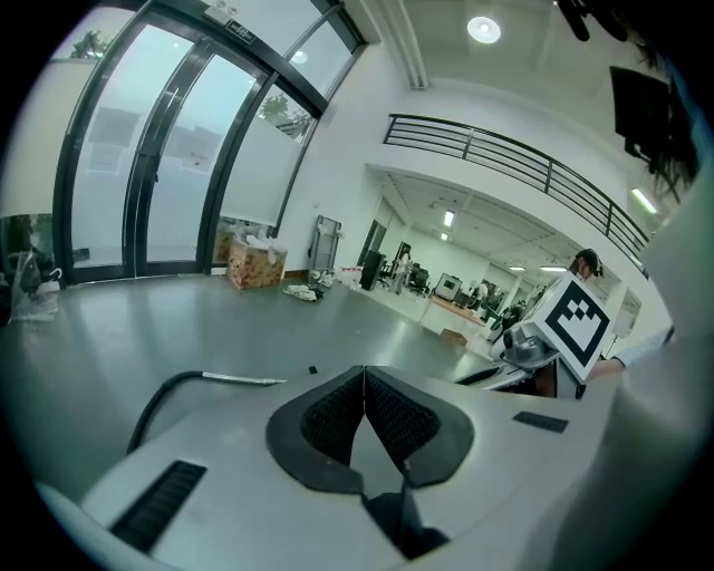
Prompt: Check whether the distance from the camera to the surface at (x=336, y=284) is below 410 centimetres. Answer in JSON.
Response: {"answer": true}

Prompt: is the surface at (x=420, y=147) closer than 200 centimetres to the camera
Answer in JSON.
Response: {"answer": false}

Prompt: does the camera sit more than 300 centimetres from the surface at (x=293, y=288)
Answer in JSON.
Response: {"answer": false}

